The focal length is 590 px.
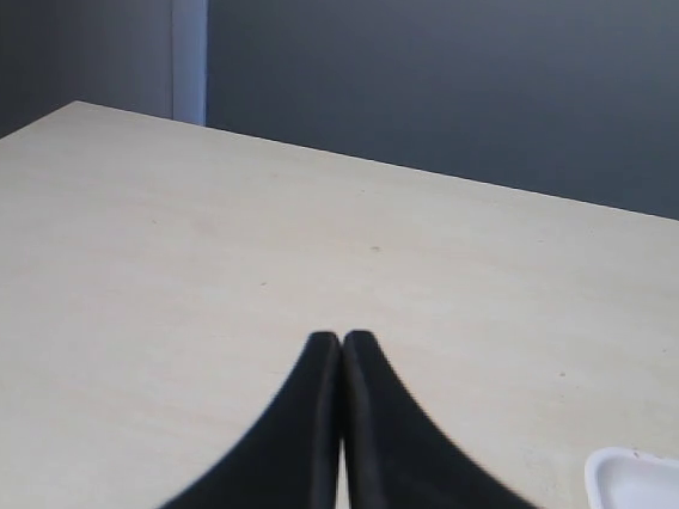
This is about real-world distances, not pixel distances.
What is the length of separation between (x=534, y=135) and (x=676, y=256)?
0.294 metres

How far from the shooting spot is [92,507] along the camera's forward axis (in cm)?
29.4

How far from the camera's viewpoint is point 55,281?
42.9 cm

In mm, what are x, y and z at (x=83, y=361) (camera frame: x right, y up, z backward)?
(-159, -66, -370)

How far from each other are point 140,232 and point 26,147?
203 millimetres

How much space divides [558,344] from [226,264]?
26.5 cm

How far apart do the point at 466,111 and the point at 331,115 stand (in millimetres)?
198

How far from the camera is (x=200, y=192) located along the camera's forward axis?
22.47 inches

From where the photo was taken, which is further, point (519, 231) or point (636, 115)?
point (636, 115)

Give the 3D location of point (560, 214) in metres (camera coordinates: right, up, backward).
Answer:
(0.240, 0.044, -0.645)

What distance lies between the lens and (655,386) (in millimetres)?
430

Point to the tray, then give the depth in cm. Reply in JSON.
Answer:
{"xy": [659, 498], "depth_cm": 34.7}

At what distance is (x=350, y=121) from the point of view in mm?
872

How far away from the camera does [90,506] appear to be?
0.295 meters

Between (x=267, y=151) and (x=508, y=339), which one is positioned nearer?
(x=508, y=339)

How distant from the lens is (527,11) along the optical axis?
0.756 m

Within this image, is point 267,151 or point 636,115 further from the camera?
point 636,115

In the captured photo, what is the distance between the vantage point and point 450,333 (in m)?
0.444
